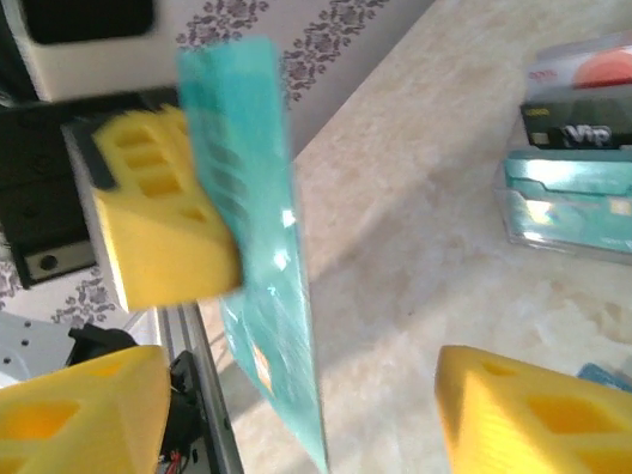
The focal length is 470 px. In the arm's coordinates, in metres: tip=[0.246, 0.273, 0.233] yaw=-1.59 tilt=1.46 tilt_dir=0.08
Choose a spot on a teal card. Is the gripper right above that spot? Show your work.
Teal card: pixel (257, 245)
Where the gripper would land: (303, 369)
Error right in the image ≈ 0.005 m (measured in the arm's xy plane; from this camera angle, the point appears left of the landing spot)
Error up in the image ≈ 0.018 m
Image right, in the arm's axes = (cos(yaw), sin(yaw)) = (cos(-1.59), sin(-1.59)) = (-0.019, -1.000)
Image up, in the arm's axes = (-sin(yaw), cos(yaw)) = (1.000, -0.019)
Move = error right * image right + error up * image up = 0.005 * (-0.019, -1.000) + 0.018 * (1.000, -0.019) = (0.018, -0.005) m
New position = tip + move = (0.246, 0.273) + (0.018, -0.005) = (0.264, 0.268) m
Length of the move = sqrt(0.018^2 + (-0.005)^2) = 0.019 m
Lined up (within 0.02 m)? 0.019 < 0.02, so yes
